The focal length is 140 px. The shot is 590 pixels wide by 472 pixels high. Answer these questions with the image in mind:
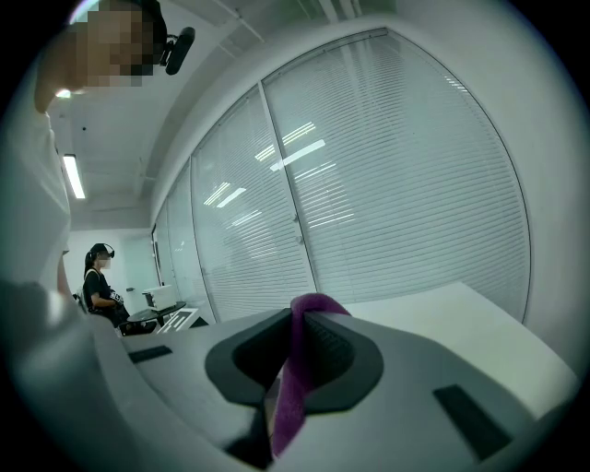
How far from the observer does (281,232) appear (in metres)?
0.709

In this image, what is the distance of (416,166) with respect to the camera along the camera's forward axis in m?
0.400

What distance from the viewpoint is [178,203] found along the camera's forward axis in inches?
55.65

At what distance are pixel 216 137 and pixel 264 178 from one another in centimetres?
80.1

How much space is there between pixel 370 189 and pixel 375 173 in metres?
0.069

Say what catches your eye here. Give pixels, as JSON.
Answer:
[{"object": "purple cloth", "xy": [290, 397]}, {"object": "person", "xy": [97, 287]}]

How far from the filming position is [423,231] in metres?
0.414

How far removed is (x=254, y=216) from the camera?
788mm

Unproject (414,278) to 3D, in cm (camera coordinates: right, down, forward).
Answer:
(46.9, 16.4, 43.8)

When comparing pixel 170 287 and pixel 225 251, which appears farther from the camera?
pixel 170 287

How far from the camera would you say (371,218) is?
50.8 centimetres

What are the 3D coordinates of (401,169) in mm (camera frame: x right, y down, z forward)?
(411, -265, 430)

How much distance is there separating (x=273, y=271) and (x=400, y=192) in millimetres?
708

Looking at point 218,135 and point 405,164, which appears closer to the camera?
point 405,164

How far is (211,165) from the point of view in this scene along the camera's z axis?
3.310 feet

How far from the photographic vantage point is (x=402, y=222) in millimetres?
453

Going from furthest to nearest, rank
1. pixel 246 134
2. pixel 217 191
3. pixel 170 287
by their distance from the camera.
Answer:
1. pixel 170 287
2. pixel 217 191
3. pixel 246 134

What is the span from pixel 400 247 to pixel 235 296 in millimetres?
1054
